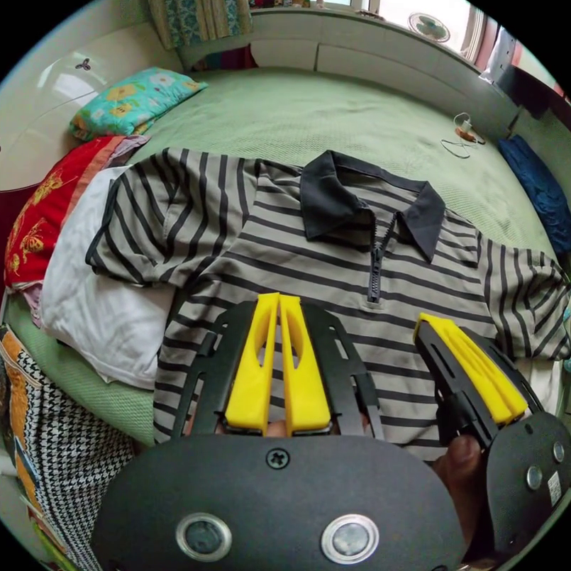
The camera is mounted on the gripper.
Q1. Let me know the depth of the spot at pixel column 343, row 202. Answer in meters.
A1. It's about 0.356 meters away.

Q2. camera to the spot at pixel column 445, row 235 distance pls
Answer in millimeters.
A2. The spot at pixel column 445, row 235 sits about 390 millimeters away.

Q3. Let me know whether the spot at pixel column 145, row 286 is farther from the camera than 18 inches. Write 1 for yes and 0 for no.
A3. 0

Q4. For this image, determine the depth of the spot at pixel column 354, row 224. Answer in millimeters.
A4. It's roughly 369 millimeters from the lens.

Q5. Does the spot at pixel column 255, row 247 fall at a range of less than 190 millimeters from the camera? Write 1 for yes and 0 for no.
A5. 0

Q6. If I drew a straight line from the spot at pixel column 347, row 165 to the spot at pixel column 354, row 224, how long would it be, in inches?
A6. I'd say 6.6 inches.

